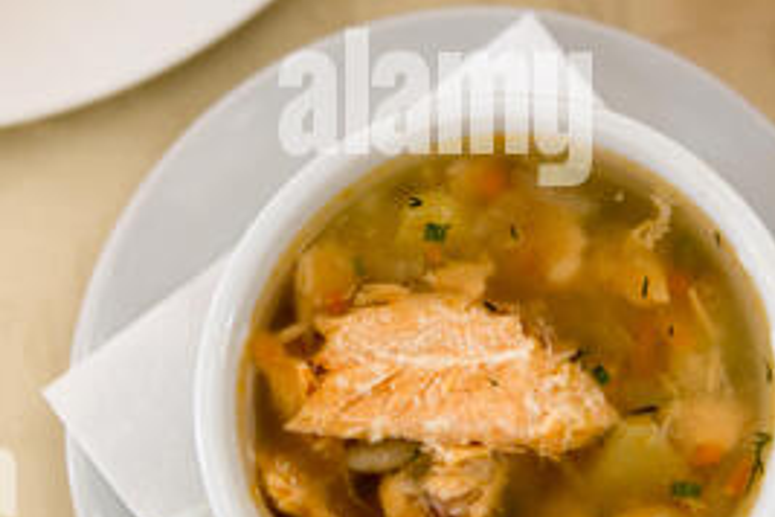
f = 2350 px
(1) Say the depth of the salmon fillet piece at [448, 381]. I need it in cm. No need to be exact.
Solution: 46
(2) will need to grip the salmon fillet piece at [448, 381], how wide is it
I need it in cm. No need to be exact.
Solution: 3
(3) How long is the salmon fillet piece at [448, 381] from one end to the other in cm? No need to be exact.
Solution: 6
